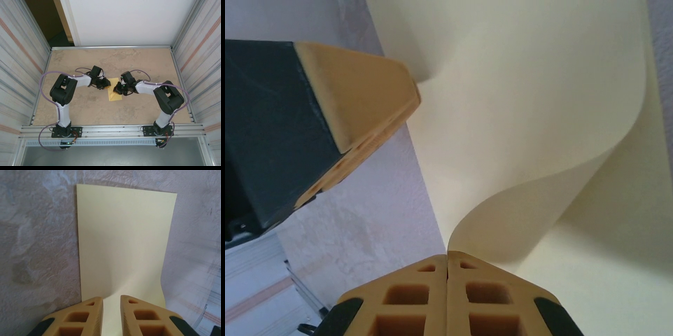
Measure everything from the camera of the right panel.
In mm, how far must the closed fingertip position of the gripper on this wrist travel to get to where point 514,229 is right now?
32

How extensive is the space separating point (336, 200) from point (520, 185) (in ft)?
0.625

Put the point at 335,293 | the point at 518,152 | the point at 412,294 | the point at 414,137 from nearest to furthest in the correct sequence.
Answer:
1. the point at 412,294
2. the point at 518,152
3. the point at 414,137
4. the point at 335,293

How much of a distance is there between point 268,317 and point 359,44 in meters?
0.716

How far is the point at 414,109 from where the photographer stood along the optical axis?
117 mm

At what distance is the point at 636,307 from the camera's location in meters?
0.087

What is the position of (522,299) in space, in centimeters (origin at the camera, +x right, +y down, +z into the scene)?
(1.7, 3.0, 6.3)

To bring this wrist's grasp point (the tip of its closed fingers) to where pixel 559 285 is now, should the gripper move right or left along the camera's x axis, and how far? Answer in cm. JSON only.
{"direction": "right", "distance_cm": 4.2}

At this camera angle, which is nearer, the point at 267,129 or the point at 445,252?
the point at 267,129

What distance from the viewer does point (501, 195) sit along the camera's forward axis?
11.0cm

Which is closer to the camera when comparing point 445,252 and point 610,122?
point 610,122

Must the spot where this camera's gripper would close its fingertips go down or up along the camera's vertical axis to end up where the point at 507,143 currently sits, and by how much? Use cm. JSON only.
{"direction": "up", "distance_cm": 4.2}

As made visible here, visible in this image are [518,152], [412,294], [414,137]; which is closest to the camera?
[412,294]

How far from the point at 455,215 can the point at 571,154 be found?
2.61 inches

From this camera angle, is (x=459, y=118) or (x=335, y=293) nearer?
(x=459, y=118)

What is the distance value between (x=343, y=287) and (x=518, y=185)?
31.2 centimetres

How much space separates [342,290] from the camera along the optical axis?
0.347 meters

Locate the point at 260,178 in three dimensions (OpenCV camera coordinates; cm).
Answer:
(-5.6, 0.4, 8.2)

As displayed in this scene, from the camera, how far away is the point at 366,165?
0.181 m

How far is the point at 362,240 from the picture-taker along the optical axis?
0.234 metres

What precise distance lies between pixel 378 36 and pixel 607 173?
111 mm

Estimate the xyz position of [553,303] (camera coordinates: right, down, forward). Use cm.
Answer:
(2.4, 3.1, 6.1)

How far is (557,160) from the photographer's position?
88 mm

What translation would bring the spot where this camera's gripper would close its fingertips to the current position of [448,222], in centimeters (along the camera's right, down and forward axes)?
(0.0, -0.5, 4.7)

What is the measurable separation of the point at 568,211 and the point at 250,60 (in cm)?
10.8

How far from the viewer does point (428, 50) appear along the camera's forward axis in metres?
0.110

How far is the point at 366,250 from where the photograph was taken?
0.775 ft
